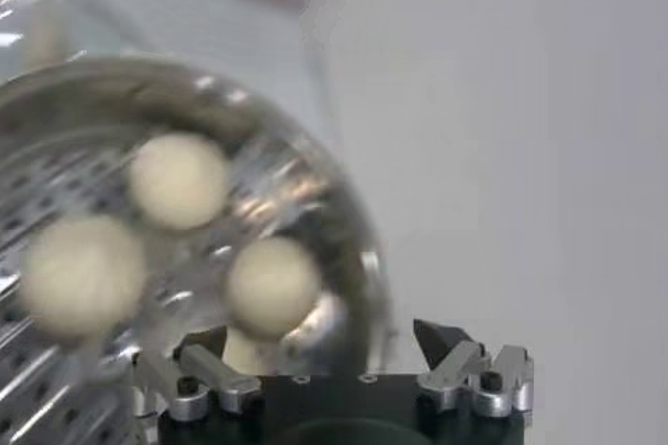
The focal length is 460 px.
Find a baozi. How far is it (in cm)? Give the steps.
Location: (84, 272)
Opposite edges: (84, 216), (84, 335)
Span in the image = 335 − 216 = 119 px
True span ≈ 7.1 cm
Distance = focal length × true span ÷ span in the image = 460 × 7.1 ÷ 119 = 27.4 cm
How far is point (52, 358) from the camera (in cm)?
28.1
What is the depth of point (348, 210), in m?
0.376
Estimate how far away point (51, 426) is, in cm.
26.6
